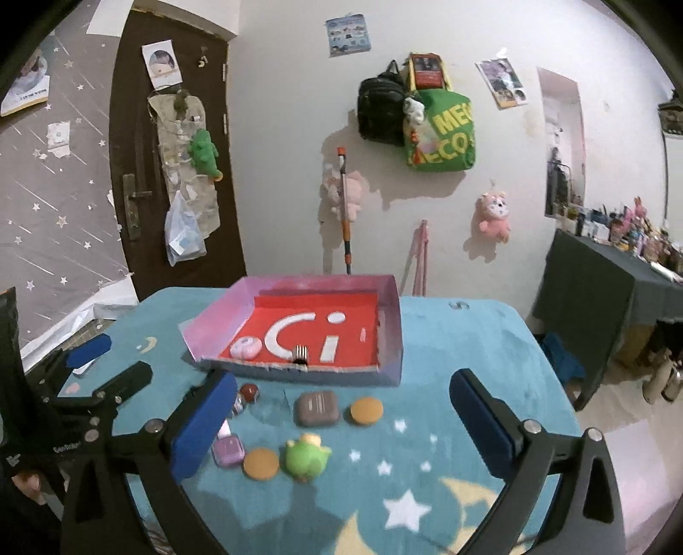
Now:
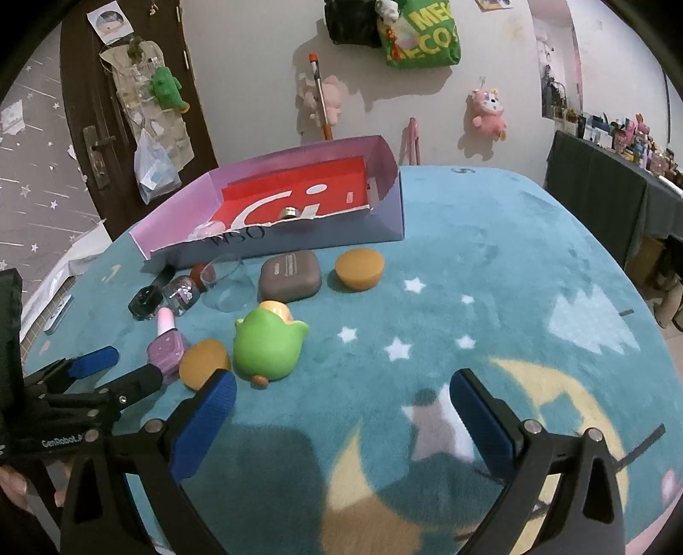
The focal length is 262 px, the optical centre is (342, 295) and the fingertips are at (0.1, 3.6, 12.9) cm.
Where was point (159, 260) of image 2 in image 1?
[206, 362]
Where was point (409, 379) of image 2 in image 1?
[388, 485]
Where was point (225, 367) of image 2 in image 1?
[277, 469]
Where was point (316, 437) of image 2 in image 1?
[332, 512]
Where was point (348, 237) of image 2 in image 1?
[360, 382]
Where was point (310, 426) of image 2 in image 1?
[329, 506]
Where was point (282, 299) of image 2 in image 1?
[313, 427]
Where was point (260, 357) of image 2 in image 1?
[304, 468]
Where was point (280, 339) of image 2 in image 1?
[316, 459]
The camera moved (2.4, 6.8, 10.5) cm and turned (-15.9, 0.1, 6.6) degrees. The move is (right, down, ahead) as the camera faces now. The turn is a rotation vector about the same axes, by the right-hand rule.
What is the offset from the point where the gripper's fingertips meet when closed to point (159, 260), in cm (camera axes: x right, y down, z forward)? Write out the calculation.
Match in image 1: (206, 362)
Lens distortion: too large to triangulate
Estimated depth ≈ 25.5 cm
Right of the camera ≈ -21.8 cm
Down from the camera ≈ -4.3 cm
From the fingertips = (right, down, depth) - fingertips = (-21.8, -4.3, 25.5) - (0.1, 3.6, 12.9) = (-21.9, -7.9, 12.6) cm
Between the fingers? no
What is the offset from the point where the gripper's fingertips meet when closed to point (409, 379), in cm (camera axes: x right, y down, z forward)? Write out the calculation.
Match in image 1: (388, 485)
Lens distortion: too large to triangulate
Estimated depth ≈ 13.6 cm
Right of the camera ≈ 3.7 cm
Down from the camera ≈ 4.6 cm
From the fingertips = (right, down, depth) - fingertips = (3.7, 4.6, 13.6) - (0.1, 3.6, 12.9) = (3.6, 1.0, 0.7) cm
Between the fingers? maybe
